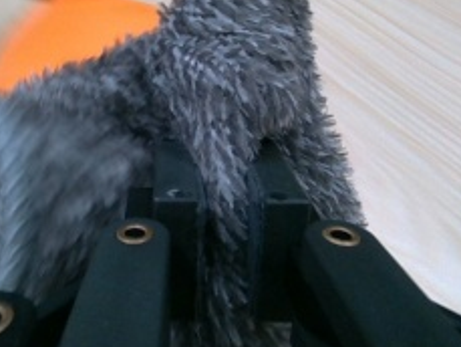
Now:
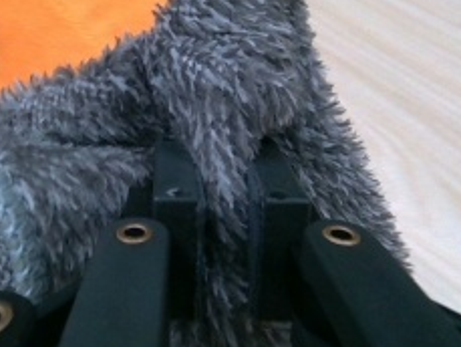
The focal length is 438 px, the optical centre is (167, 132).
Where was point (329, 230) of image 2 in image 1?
on the gripper
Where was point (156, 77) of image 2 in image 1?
moved
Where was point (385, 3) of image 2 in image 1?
[394, 37]
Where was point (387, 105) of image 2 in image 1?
[394, 144]
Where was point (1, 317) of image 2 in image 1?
on the gripper
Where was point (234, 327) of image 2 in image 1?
moved
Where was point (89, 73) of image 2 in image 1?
moved
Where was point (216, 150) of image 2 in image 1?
moved
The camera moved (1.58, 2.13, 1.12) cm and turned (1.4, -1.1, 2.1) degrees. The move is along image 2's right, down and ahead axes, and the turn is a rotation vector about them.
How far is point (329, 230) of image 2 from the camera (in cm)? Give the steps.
Match in image 1: it moves with the camera, so can't triangulate
Depth ≈ 7.0 cm
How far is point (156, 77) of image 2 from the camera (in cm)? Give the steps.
Match in image 1: it moved, so can't triangulate
Depth ≈ 9.0 cm
